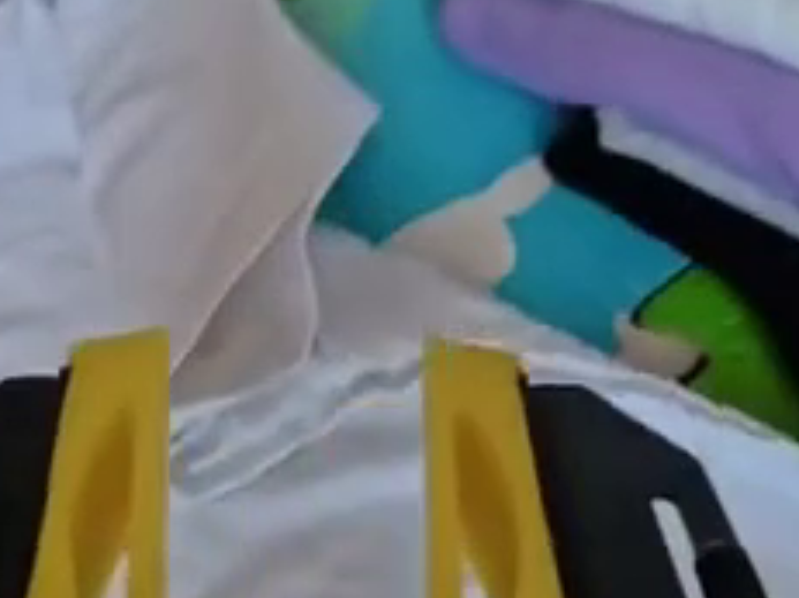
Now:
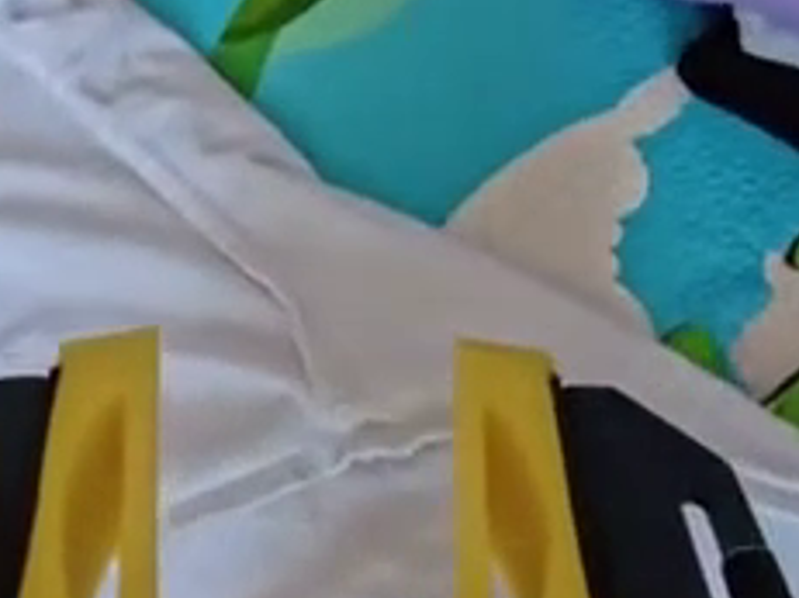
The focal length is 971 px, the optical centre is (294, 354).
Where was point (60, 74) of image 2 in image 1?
out of view
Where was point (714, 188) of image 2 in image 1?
[572, 260]
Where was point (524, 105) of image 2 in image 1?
[408, 183]
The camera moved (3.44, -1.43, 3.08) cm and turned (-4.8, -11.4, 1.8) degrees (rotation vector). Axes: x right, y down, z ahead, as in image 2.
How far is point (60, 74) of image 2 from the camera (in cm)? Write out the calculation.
Same point in image 1: out of view, so can't triangulate
Estimated depth ≈ 35.4 cm
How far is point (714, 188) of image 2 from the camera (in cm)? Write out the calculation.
Same point in image 1: (572, 260)
Lens distortion: too large to triangulate
Estimated depth ≈ 26.2 cm
